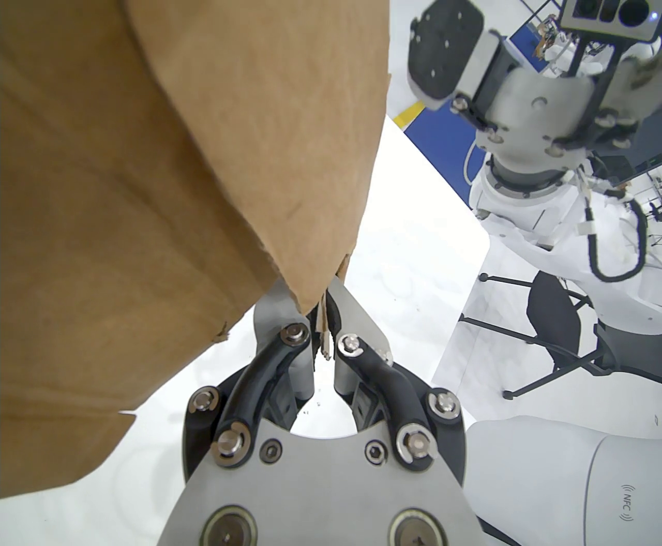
Of the spot at pixel (467,355) and the spot at pixel (574,92), which is a longer way from the camera? The spot at pixel (467,355).
Checking: how far is the spot at pixel (158,410) from the spot at pixel (467,355)? 62.9 inches.
Depth to the folding chair at (564,330), please. 46.6 inches.
As seen in the photo, which lies farther from the camera: the spot at pixel (352,519) or the spot at pixel (158,410)? The spot at pixel (158,410).
How far does the spot at pixel (540,425) lie from the point of view of this shot? 14.0 inches.
How far does the spot at pixel (540,425) sit from the folding chair at (564,330)? 48.1 inches.
Need depth of the spot at pixel (587,331) from the camera. 73.1 inches.
How far into the scene is the spot at pixel (540,372), counting from the camera? 67.3 inches.
